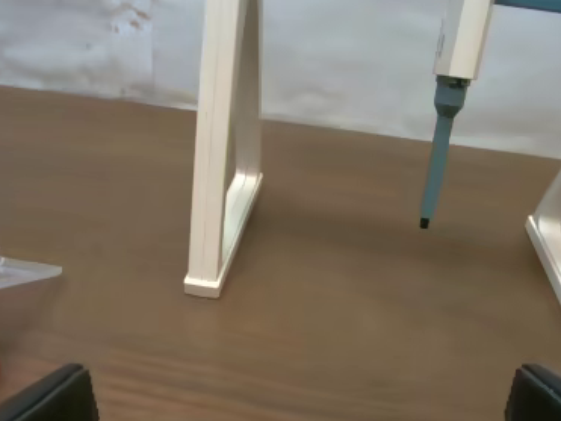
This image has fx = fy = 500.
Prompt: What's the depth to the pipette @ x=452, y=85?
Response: Approximately 27.1cm.

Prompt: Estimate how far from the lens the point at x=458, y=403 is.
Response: Approximately 29.6cm.

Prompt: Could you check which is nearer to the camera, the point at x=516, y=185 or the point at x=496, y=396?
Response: The point at x=496, y=396.

